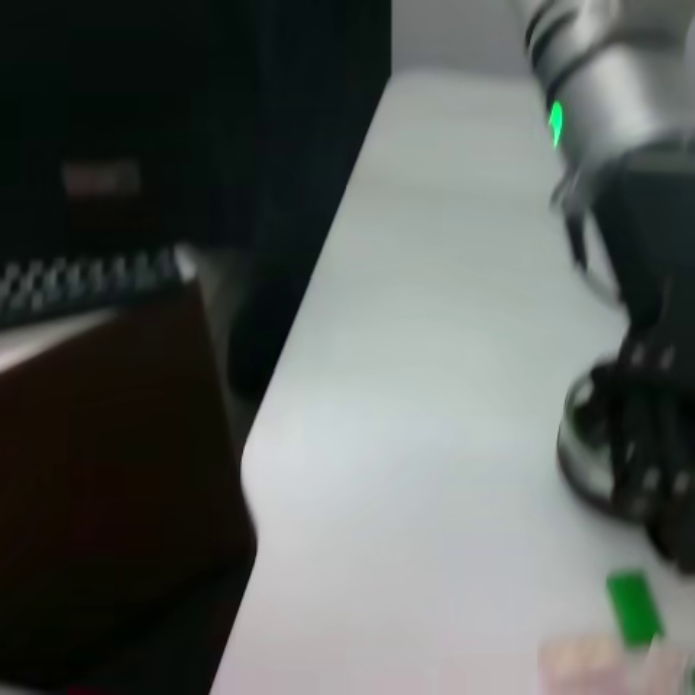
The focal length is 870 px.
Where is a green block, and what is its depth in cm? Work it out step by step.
Location: (630, 592)
Endpoints: (623, 572), (648, 646)
Size in the image = √((648 - 623)² + (646 - 572)²) = 78 px
Physical size ≈ 3.1 cm
Depth = focal length · physical size / size in the image = 870 · 3.1 / 78 = 34.6 cm
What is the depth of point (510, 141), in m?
0.595
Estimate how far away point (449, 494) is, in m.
0.410
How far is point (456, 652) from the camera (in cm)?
36.0
